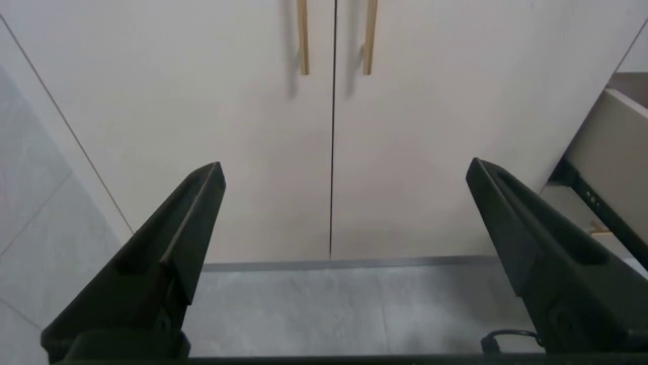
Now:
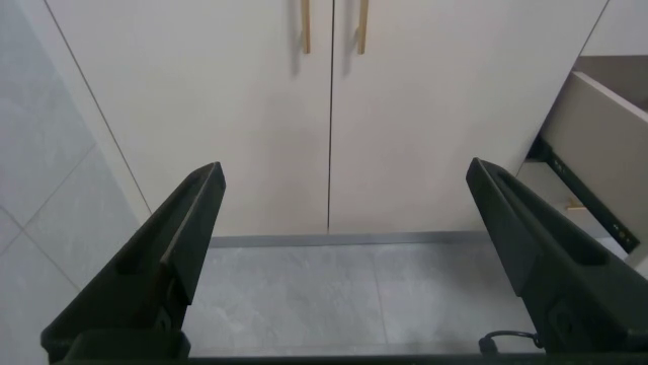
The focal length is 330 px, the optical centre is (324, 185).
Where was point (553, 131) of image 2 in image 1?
[580, 154]
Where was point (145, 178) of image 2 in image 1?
[128, 207]
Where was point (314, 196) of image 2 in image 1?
[314, 223]
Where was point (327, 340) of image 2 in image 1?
out of view
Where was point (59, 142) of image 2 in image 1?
[24, 176]
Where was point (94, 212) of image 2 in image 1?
[69, 249]
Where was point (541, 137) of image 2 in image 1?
[566, 159]
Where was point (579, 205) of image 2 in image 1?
[605, 230]
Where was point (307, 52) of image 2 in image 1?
[305, 73]
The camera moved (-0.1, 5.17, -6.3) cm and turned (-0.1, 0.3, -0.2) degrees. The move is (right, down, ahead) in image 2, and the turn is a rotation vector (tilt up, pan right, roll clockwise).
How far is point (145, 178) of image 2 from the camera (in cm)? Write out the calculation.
Same point in image 1: (128, 207)
Lens distortion: small
Corrected for the turn = (128, 207) rotated by (0.1, -0.3, 0.2) degrees = (126, 206)
Disparity in y = 206 - 178 = 28 px
Pixels from centre = 206 - 185 = 21 px
Depth = (focal length × move down - pixels from centre × move ahead) / disparity = (330 × 5.17 - 21 × (-6.3)) / 28 = (1706.1 - (-132.3)) / 28 = 1838.4 / 28 = 65.7 cm
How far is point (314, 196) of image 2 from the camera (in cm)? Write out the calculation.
Same point in image 1: (314, 223)
Lens distortion: small
Corrected for the turn = (314, 223) rotated by (0.1, -0.3, 0.2) degrees = (312, 222)
Disparity in y = 222 - 196 = 26 px
Pixels from centre = 222 - 185 = 37 px
Depth = (focal length × move down - pixels from centre × move ahead) / disparity = (330 × 5.17 - 37 × (-6.3)) / 26 = (1706.1 - (-233.1)) / 26 = 1939.2 / 26 = 74.6 cm
